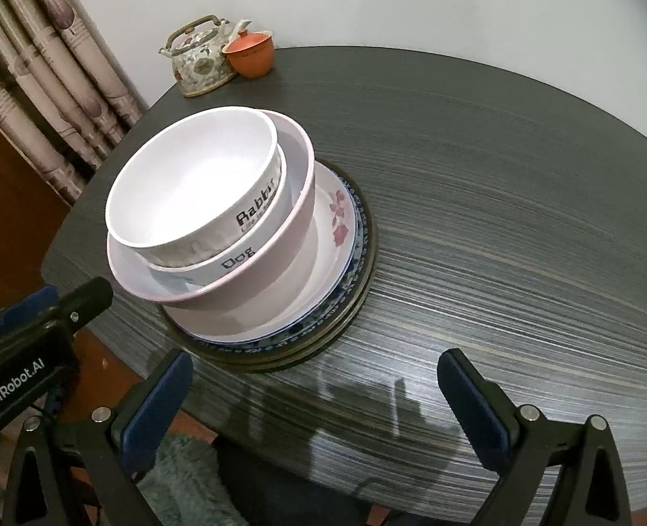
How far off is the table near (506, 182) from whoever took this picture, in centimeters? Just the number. 23.6
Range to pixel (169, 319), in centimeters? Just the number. 22.2
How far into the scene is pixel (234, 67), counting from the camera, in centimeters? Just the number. 38.5
